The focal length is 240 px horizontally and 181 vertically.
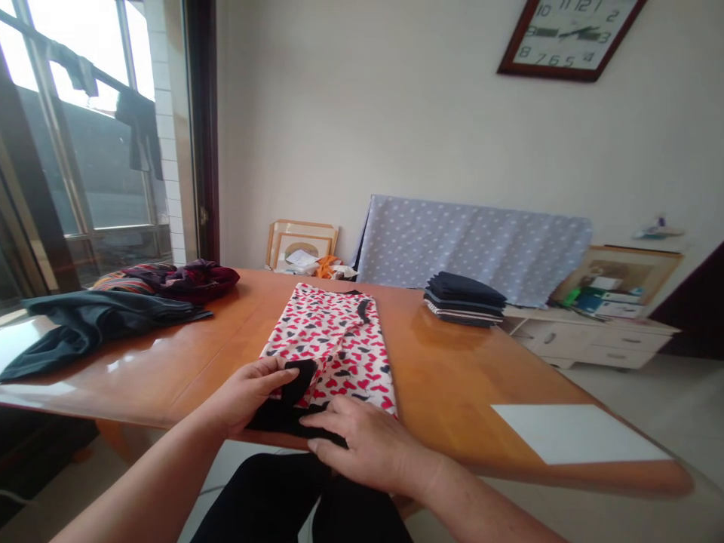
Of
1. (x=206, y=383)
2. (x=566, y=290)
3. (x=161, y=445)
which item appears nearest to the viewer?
(x=161, y=445)

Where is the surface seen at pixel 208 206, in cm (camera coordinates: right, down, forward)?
(-92.2, -52.2, 132.7)

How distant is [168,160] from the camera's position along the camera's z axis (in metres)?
1.21

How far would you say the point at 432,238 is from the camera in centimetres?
161.7

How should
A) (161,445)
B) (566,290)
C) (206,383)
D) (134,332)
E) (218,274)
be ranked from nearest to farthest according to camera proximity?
1. (161,445)
2. (206,383)
3. (134,332)
4. (218,274)
5. (566,290)

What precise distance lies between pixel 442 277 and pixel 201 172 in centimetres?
140.6

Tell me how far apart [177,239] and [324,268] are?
40.45 inches

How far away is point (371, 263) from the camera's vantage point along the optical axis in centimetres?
159.1

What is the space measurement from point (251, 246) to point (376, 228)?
3.081ft

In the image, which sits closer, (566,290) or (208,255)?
(208,255)

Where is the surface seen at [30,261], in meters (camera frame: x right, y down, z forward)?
(-0.994, -0.045, 0.560)

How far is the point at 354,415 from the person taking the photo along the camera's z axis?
29.2 centimetres

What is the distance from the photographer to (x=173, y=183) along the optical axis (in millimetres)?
1261

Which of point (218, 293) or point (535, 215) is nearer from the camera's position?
point (218, 293)

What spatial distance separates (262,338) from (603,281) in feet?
8.21

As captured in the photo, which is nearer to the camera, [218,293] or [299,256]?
[218,293]

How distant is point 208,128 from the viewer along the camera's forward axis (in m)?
1.17

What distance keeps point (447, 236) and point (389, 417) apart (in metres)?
1.49

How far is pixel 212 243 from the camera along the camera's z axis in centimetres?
146.5

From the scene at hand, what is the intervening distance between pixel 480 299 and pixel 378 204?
912 millimetres

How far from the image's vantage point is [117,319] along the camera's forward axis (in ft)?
1.32

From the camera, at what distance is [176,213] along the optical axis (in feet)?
4.33

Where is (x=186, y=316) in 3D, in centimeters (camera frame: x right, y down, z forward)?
(-43.3, 14.7, 52.1)
